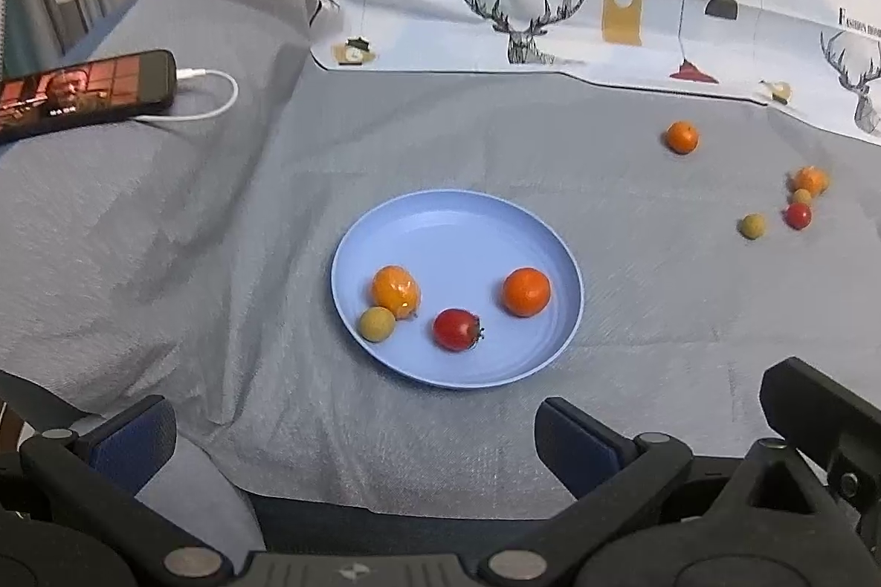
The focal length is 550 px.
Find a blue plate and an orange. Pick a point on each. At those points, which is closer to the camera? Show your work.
Blue plate: pixel (459, 242), depth ≈ 45.7 cm
Orange: pixel (525, 289), depth ≈ 40.0 cm
Compare the depths: 40.0 < 45.7
Closer: orange
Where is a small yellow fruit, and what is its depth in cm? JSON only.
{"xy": [752, 225], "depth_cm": 45.3}
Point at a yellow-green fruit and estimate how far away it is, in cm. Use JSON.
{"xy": [376, 322], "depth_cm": 38.8}
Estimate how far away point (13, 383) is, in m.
0.266
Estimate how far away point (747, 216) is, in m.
0.463
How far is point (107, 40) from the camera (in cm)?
40.5
